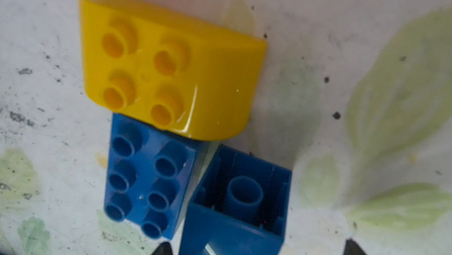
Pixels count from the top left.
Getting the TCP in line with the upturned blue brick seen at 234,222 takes 0.01 m left and 0.02 m up.
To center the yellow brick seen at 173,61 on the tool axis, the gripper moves 0.03 m left and 0.06 m up.
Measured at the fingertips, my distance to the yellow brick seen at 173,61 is 0.07 m.
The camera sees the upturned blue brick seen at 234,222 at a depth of 0.08 m.
